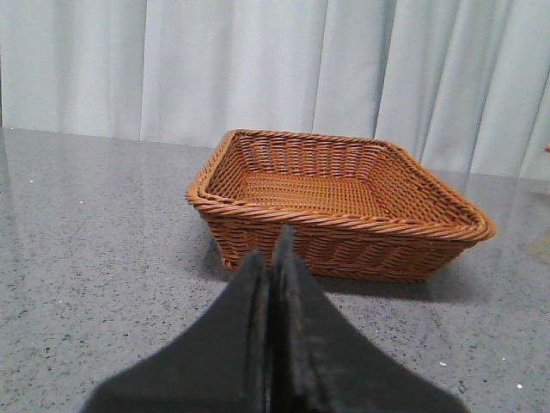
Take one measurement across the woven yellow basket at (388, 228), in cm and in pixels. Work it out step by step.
Actual size ≈ 23.9 cm
Edges: (186, 193), (489, 219)
Size in the image = √((489 - 186)² + (219 - 193)²) = 304 px
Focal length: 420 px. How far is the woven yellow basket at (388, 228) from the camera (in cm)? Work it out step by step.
Depth = focal length × actual size / size in the image = 420 × 23.9 / 304 = 33.0 cm
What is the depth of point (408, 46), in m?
0.73
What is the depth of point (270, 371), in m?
0.09
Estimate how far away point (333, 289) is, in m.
0.34
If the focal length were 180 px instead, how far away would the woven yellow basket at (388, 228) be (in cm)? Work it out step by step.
Depth = focal length × actual size / size in the image = 180 × 23.9 / 304 = 14.2 cm
